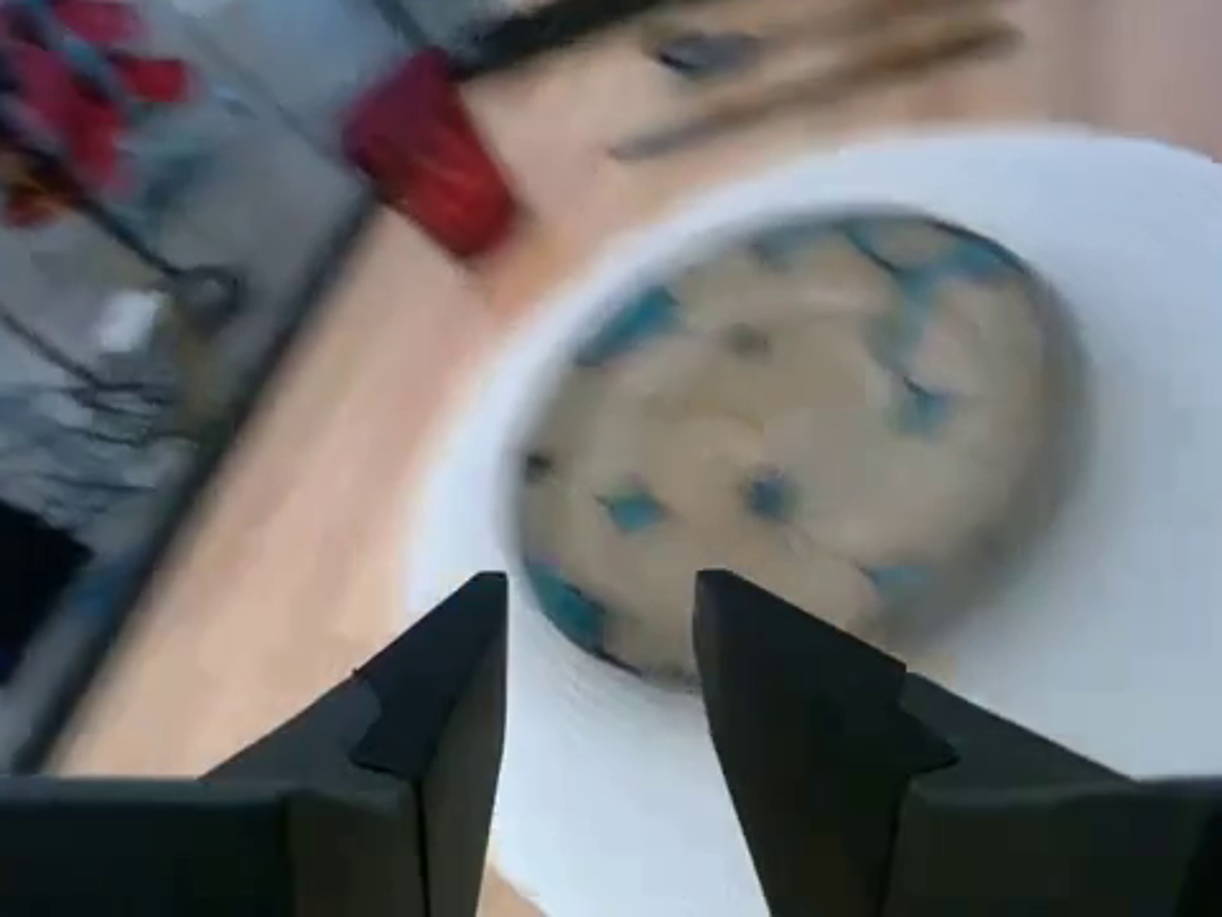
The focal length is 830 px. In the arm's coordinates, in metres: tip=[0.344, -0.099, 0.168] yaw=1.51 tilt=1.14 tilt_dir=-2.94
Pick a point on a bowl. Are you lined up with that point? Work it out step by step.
Bowl: at (823, 436)
Going straight down, the gripper lands at: (883, 908)
Gap right in the picture ≈ 0.023 m (as if seen from straight overhead; perspective puts the point's pixel left of the landing spot)
Gap up in the picture ≈ 0.158 m
Picture right, in the arm's axes = (cos(yaw), sin(yaw)) = (cos(1.51), sin(1.51)) = (0.061, 0.998)
Picture up, in the arm's axes = (-sin(yaw), cos(yaw)) = (-0.998, 0.061)
Move = gap right × picture right + gap up × picture up = 0.023 × (0.061, 0.998) + 0.158 × (-0.998, 0.061) = (-0.156, 0.033) m
New position = tip + move = (0.344, -0.099) + (-0.156, 0.033) = (0.188, -0.066) m
Length of the move = √((-0.156)² + 0.033²) = 0.159 m
Lined up (within 0.02 m)? 0.159 ≥ 0.02, so no
